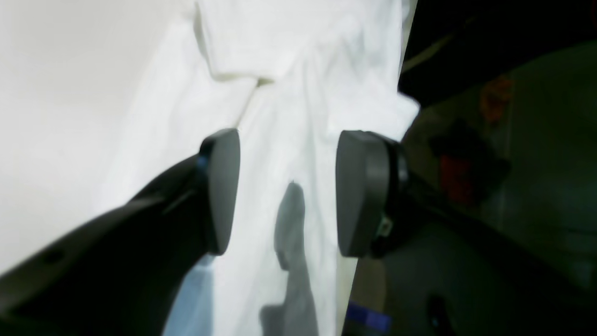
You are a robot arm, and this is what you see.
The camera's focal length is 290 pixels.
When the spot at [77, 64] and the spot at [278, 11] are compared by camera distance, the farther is the spot at [278, 11].
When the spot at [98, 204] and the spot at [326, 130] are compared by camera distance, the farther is the spot at [326, 130].
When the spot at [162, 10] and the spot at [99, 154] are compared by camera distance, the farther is the spot at [162, 10].
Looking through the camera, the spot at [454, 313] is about 2.5 in away.
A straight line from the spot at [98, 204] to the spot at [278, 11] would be 6.8 in long.
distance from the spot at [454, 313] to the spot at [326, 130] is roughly 6.8 in
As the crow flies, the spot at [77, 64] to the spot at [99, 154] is 2.0 in.
